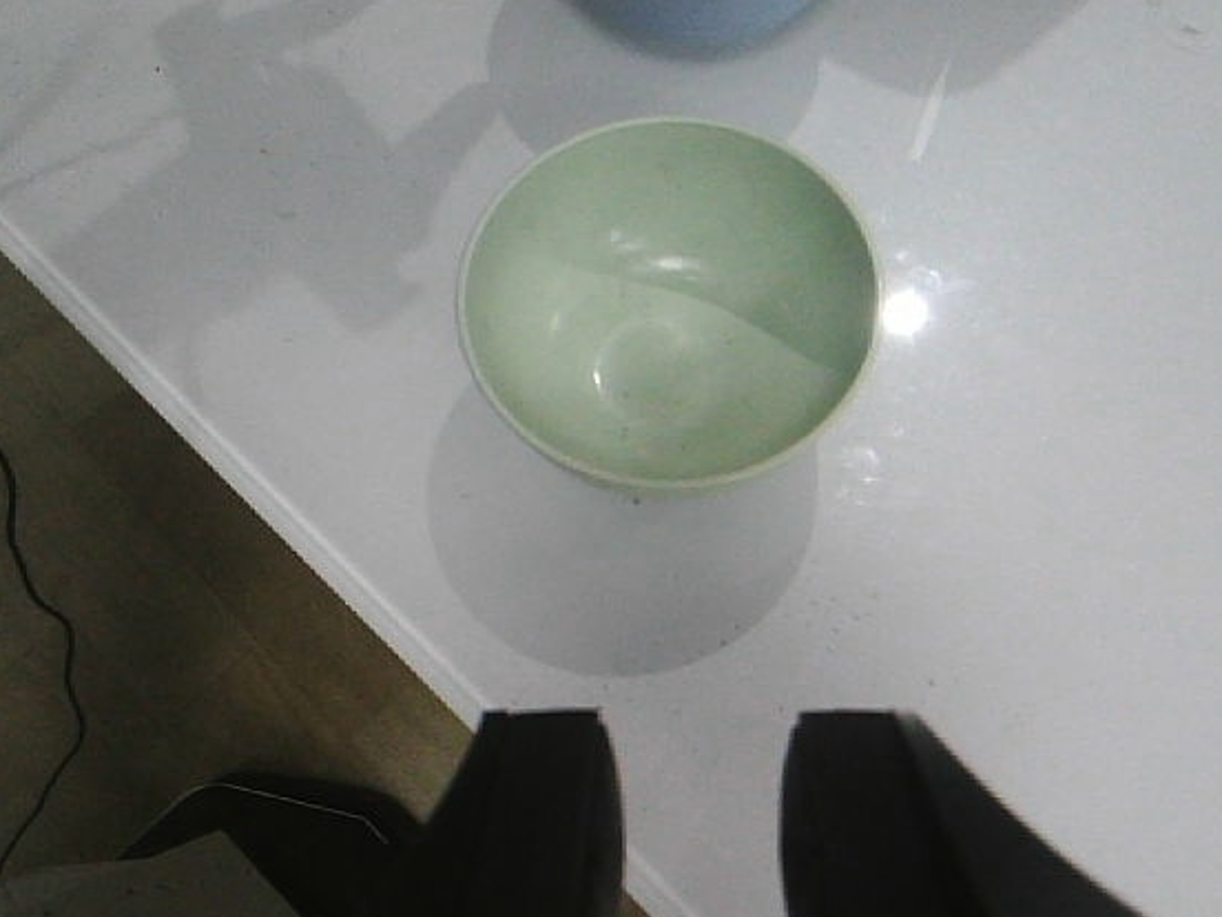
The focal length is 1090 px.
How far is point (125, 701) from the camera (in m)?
1.058
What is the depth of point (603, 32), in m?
0.459
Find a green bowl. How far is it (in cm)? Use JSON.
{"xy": [669, 282], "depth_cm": 41.3}
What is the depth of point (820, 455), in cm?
39.1
